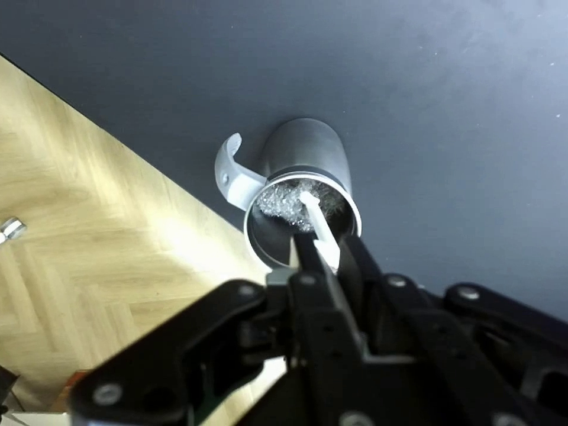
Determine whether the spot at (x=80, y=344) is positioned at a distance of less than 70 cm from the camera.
No.

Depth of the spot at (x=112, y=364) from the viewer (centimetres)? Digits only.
9

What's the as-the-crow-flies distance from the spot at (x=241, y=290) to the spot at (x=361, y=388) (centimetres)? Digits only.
5

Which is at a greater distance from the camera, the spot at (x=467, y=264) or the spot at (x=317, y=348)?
spot at (x=467, y=264)

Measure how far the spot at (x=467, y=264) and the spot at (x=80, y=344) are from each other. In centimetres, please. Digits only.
147

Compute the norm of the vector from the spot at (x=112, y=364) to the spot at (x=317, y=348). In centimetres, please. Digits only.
4

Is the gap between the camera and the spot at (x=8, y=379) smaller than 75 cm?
No.

